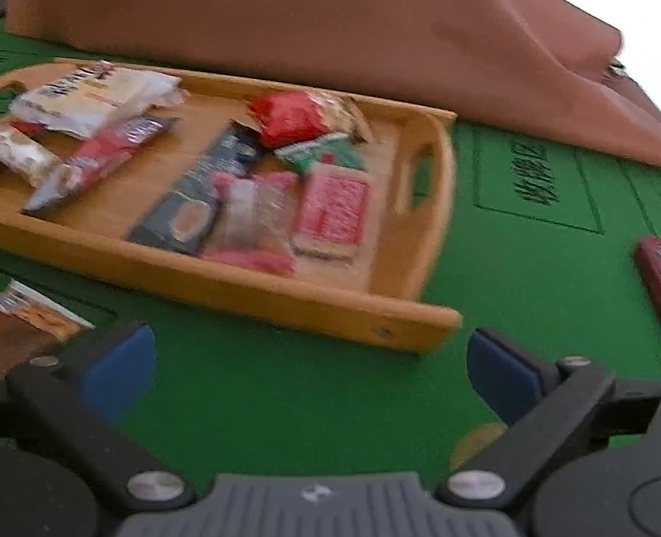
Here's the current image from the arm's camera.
Give an estimate of the distance between the surface at (232, 140) and the surface at (328, 452). Give it in metres. Answer in JSON.
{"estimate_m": 0.219}
Distance of the surface at (328, 452) from the lens in metres? Answer in JSON.
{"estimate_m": 0.207}
Compute the depth of the surface at (308, 221) in camera coordinates. Give it in metres. Answer in JSON.
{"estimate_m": 0.290}
